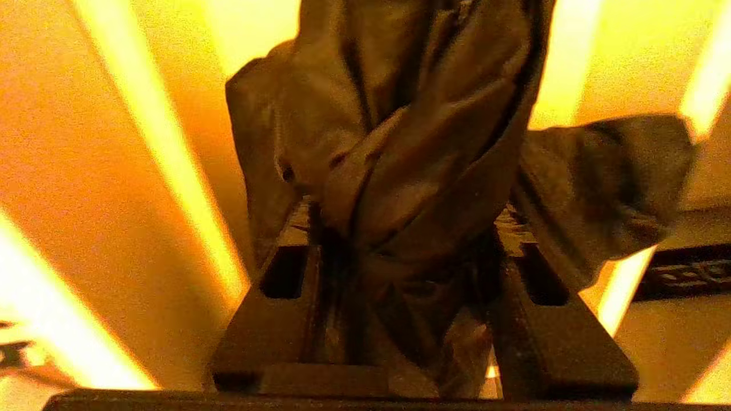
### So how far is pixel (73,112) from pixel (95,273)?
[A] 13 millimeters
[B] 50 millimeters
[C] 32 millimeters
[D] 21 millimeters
[B] 50 millimeters

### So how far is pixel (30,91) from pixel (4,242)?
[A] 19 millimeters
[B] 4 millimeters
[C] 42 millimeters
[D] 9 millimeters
[C] 42 millimeters

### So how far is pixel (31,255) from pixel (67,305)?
18 millimeters.

